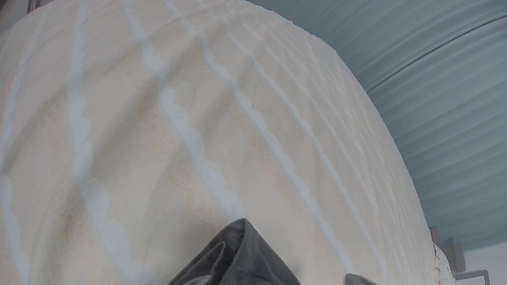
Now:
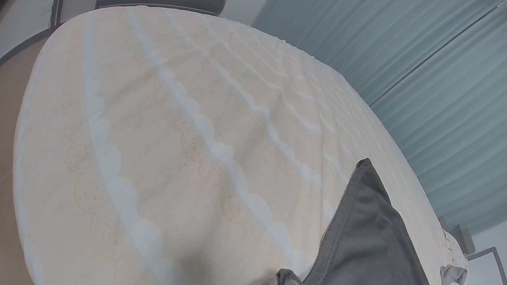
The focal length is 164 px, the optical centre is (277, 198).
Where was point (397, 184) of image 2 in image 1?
[375, 215]
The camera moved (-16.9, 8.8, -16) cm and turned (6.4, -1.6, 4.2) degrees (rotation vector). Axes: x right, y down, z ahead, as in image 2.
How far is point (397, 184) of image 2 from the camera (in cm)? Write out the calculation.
In image 1: (375, 215)
Lens distortion: too large to triangulate
Depth by eye ≈ 42.6 cm
